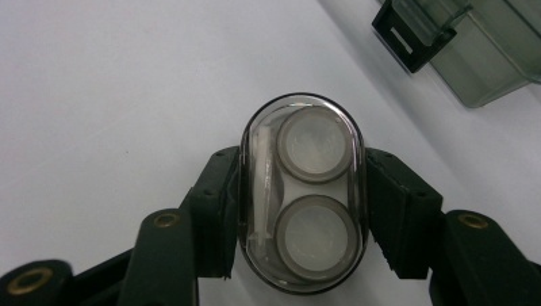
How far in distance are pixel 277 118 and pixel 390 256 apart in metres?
0.049

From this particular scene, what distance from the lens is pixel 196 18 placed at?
0.126 metres

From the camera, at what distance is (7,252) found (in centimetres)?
10.9

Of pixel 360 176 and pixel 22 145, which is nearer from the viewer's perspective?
pixel 360 176

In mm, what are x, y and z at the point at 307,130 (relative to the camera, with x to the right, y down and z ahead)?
(11, -6, 84)

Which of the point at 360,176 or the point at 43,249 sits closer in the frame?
the point at 360,176

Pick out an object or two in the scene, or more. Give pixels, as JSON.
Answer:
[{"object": "clear oval case", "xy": [300, 192]}]

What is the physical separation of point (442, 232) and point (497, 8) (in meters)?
0.064

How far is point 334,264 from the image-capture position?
0.081m

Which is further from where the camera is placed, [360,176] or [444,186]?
[444,186]

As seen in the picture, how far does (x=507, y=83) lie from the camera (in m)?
0.090

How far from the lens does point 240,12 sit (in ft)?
0.414

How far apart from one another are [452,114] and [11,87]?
0.588ft

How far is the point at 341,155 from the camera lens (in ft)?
0.271

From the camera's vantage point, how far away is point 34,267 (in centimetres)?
5.5

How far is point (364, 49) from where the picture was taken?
0.121m

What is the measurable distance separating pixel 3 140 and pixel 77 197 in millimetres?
40

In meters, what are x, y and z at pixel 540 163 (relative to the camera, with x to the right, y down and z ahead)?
(0.103, 0.004, 0.110)
